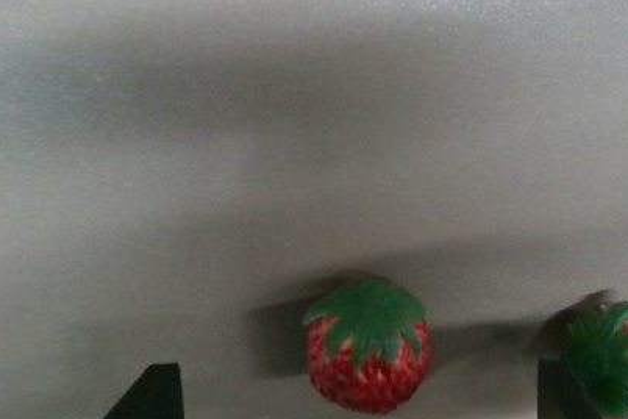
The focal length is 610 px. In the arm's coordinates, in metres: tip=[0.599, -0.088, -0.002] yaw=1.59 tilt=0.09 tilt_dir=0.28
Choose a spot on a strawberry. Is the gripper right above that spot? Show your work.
Strawberry: pixel (367, 335)
Where the gripper would land: (360, 371)
Gap right in the picture ≈ 0.003 m
Gap up in the picture ≈ 0.022 m
Picture right, in the arm's axes = (cos(yaw), sin(yaw)) = (cos(1.59), sin(1.59)) = (-0.019, 1.000)
Picture up, in the arm's axes = (-sin(yaw), cos(yaw)) = (-1.000, -0.019)
Move = gap right * picture right + gap up * picture up = 0.003 * (-0.019, 1.000) + 0.022 * (-1.000, -0.019) = (-0.022, 0.003) m
Goal = tip + move = (0.599, -0.088) + (-0.022, 0.003) = (0.577, -0.085) m
Length of the move = sqrt((-0.022)^2 + 0.003^2) = 0.022 m
Lined up (within 0.02 m)? 0.022 >= 0.02, so no
